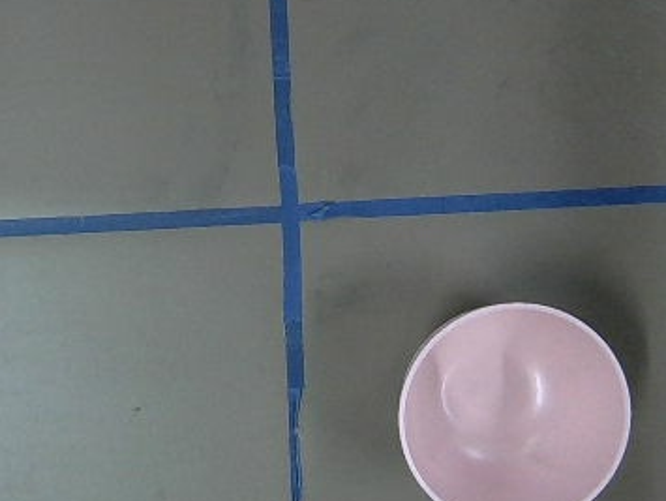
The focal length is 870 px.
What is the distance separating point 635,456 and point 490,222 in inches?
6.45

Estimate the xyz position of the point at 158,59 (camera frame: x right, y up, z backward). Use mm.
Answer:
(-98, 107, -481)

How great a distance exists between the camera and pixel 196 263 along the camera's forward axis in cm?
49.4

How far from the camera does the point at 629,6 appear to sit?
50.5 cm

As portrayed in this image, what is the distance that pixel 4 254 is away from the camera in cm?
48.2

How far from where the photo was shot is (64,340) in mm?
491

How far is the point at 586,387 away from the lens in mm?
497

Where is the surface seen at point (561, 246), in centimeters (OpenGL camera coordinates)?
(13.0, 0.2, -51.5)

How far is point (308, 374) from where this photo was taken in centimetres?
50.8

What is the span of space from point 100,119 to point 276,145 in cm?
10.1

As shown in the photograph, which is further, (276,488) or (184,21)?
(276,488)

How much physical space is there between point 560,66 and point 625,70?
0.037 metres

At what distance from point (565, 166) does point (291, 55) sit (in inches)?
6.59

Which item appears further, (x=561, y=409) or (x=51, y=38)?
(x=561, y=409)

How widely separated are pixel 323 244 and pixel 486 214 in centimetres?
9.4

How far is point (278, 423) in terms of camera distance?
0.509 meters

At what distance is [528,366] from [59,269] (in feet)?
0.898

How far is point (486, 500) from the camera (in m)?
0.496

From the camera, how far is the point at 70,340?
491 mm

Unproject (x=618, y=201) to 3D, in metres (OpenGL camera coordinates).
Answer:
(0.161, 0.028, -0.515)
